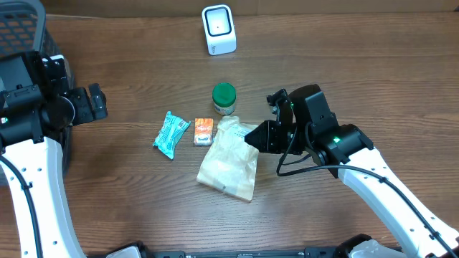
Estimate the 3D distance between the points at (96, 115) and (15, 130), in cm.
21.6
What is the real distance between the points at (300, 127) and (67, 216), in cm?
42.0
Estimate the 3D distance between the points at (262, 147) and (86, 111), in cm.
34.4
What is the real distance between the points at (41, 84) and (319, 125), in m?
0.456
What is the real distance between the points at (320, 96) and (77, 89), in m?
0.437
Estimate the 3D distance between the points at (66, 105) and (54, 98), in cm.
2.2
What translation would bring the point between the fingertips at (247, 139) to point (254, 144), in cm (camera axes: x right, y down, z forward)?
1.4, 1.0, -2.7
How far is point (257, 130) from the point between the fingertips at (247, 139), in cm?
4.5
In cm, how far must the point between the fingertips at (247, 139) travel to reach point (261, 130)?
6.2
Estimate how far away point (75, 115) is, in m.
0.595
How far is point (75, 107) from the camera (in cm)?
59.6
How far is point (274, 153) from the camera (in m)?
0.661
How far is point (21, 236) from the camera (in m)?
0.387
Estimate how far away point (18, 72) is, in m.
0.469
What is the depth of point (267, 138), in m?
0.650
